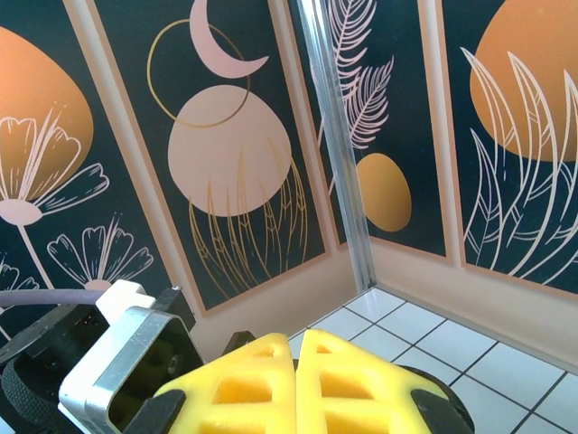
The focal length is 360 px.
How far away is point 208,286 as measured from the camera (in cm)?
72.3

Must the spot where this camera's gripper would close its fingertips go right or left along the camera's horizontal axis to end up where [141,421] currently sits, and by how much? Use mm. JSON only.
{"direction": "left", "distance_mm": 25}

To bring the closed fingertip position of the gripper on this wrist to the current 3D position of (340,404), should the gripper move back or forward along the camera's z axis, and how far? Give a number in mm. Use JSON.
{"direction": "back", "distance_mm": 34}

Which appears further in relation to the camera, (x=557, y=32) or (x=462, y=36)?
(x=462, y=36)

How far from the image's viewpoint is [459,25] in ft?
1.67

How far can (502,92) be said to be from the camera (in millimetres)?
493

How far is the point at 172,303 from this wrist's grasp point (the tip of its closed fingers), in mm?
79

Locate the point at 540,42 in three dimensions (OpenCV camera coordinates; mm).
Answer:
(311, -219, 436)

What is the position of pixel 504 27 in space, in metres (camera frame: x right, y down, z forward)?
(0.282, -0.252, 0.462)

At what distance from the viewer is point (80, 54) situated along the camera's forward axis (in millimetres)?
554

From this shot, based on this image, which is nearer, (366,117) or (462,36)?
(462,36)

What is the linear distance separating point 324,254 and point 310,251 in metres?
0.04

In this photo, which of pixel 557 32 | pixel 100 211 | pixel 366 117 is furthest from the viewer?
pixel 366 117

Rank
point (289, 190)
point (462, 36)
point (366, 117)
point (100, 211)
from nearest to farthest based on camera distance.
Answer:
point (462, 36)
point (100, 211)
point (366, 117)
point (289, 190)

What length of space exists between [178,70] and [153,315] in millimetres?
597

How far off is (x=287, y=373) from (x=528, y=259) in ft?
2.00

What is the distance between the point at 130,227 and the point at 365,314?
1.659 feet

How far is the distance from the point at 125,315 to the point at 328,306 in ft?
2.56

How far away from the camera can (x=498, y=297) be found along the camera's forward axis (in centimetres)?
61.7

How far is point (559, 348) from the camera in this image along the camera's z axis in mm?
552

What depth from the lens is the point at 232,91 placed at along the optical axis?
68.5cm

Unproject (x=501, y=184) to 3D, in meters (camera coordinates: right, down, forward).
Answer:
(0.327, -0.055, 0.544)

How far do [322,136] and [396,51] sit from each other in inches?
9.57

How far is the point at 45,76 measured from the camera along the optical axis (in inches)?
21.09

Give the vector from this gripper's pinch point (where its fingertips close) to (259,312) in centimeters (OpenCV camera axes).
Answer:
(-6.6, 16.8, 69.7)

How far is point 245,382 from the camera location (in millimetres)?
71

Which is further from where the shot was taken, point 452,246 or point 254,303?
point 254,303
